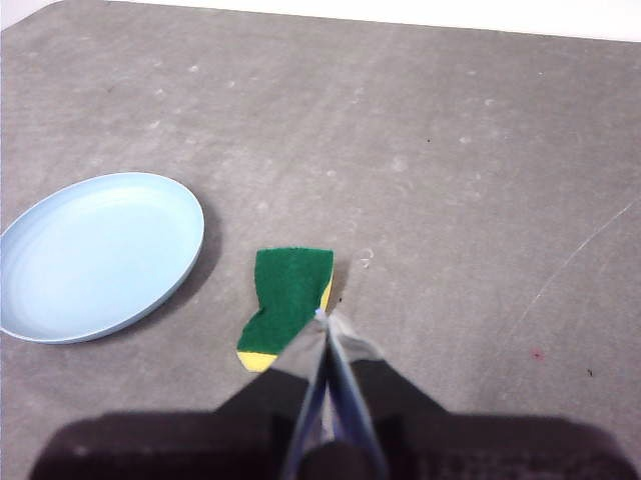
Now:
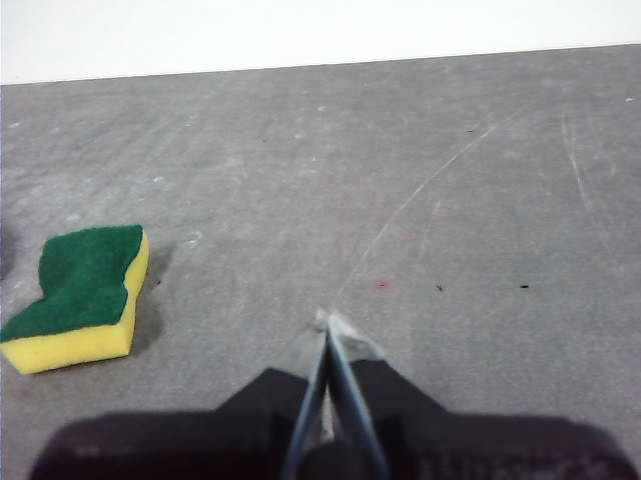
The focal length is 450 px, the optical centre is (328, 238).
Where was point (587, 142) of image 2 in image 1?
out of view
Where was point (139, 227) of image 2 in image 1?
[331, 253]
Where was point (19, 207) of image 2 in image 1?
[215, 182]
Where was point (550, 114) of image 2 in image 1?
out of view
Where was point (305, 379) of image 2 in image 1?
on the gripper
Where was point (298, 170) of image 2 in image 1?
[463, 190]
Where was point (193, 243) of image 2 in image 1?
[366, 262]
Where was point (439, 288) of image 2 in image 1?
[589, 373]
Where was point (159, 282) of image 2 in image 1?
[340, 300]
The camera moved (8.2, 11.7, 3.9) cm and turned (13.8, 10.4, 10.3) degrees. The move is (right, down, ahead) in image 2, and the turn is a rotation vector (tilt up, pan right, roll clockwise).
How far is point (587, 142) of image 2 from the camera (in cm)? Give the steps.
In image 1: out of view, so can't triangulate
Estimated depth ≈ 44.4 cm
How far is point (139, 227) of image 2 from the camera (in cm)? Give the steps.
In image 1: (331, 253)
Lens distortion: small
Without the rotation = (331, 253) rotated by (-13.8, -10.4, -10.3) degrees = (260, 372)
Shift in y = 372 - 227 = 145 px
Pixels from centre = 372 - 238 = 134 px
Depth = (focal length · move down - pixels from centre · move ahead) / shift = (450 · 11.7 - 134 · 3.9) / 145 = (5265 - 522.6) / 145 = 4742.4 / 145 = 32.7 cm
